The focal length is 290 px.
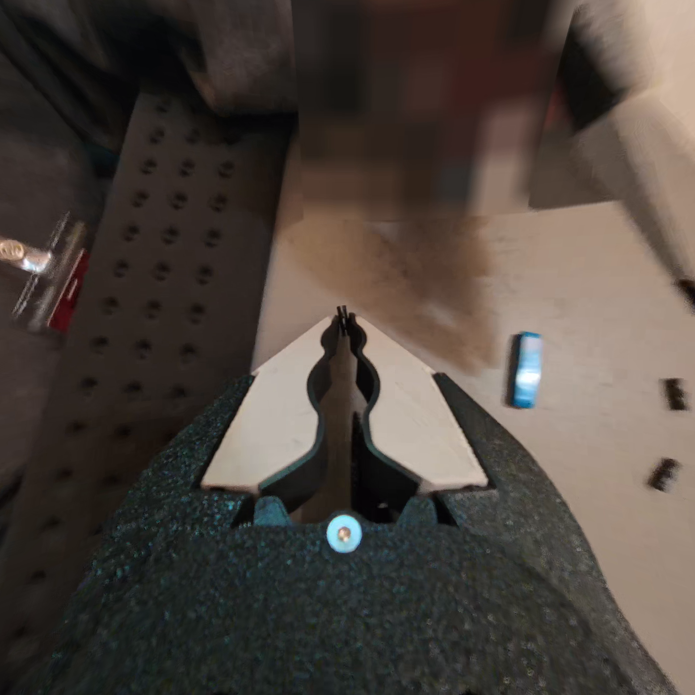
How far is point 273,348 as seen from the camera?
0.17 m

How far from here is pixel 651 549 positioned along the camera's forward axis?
5.22 inches

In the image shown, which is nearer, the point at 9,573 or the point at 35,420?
the point at 9,573

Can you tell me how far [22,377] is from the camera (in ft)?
0.51

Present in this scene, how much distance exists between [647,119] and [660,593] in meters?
0.19

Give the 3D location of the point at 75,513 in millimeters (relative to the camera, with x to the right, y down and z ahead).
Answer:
(-124, 76, 133)

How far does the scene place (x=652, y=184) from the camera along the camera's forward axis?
70mm

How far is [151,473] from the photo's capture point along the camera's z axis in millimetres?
66

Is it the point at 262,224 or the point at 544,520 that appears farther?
the point at 262,224

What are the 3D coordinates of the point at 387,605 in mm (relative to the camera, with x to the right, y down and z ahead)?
(6, 38, 43)

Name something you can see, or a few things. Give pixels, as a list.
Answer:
- small black pin (342, 319)

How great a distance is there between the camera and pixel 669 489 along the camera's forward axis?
0.448 feet

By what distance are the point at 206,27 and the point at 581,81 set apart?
166mm

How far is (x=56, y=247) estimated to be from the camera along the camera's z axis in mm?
167

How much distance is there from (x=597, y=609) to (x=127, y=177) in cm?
25.0

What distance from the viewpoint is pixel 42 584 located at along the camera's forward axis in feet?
0.42

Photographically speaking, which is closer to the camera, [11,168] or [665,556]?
[665,556]

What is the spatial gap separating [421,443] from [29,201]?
9.56 inches
